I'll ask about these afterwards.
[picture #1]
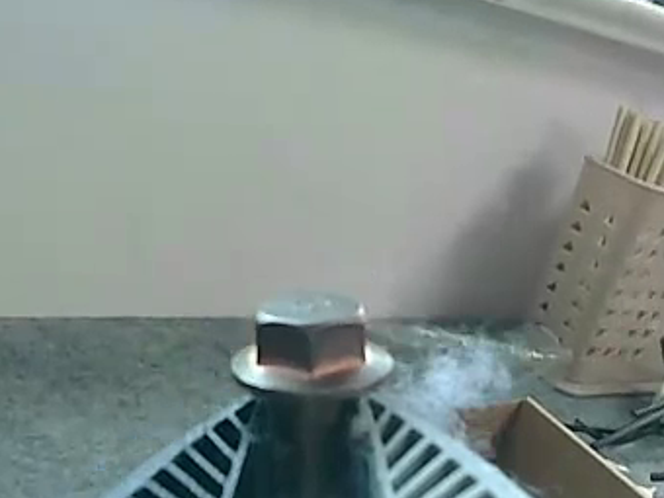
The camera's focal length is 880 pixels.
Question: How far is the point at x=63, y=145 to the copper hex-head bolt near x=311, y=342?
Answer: 15.0 inches.

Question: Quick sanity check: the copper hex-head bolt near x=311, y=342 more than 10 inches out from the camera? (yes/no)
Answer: No.

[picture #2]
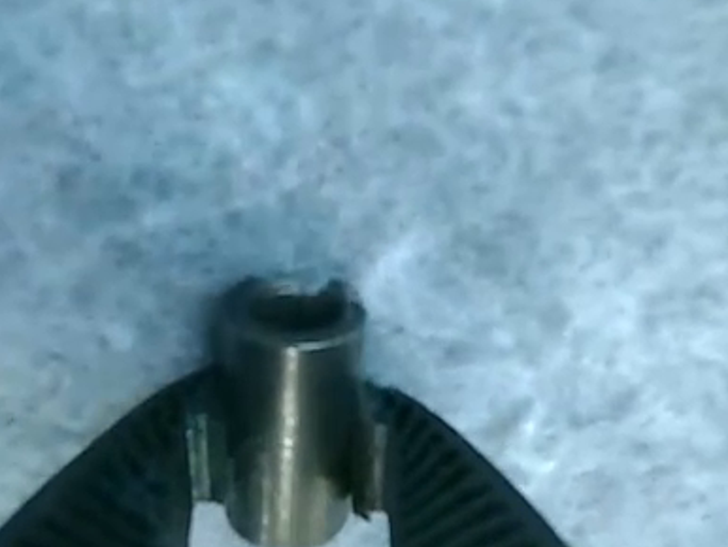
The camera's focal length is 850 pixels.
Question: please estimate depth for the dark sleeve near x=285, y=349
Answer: 4.0 inches.

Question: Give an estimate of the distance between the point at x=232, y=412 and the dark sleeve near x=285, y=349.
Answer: 0.6 inches.

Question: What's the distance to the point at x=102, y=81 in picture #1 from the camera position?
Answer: 18.5 inches.

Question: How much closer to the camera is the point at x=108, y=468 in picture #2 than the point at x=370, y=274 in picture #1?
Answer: 20.7 inches.

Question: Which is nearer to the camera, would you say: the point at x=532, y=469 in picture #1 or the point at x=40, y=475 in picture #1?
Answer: The point at x=40, y=475 in picture #1.

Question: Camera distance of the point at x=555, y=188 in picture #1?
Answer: 26.8 inches.

